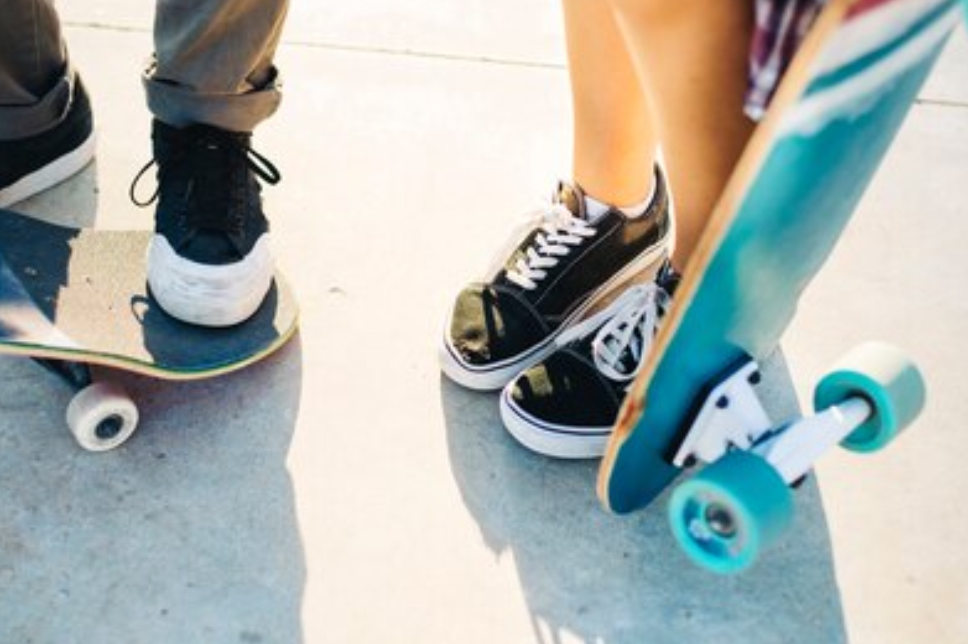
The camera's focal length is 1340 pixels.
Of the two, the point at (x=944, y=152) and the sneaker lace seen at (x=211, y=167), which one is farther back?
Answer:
the point at (x=944, y=152)
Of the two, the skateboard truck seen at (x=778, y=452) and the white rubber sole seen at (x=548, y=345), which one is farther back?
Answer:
the white rubber sole
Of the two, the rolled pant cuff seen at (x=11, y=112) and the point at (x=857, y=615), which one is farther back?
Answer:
the rolled pant cuff seen at (x=11, y=112)
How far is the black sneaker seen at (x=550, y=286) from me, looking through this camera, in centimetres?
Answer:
115.9 cm
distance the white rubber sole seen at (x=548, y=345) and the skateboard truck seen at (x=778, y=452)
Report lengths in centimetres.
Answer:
27.3 cm
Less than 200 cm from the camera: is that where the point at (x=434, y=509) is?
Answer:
yes
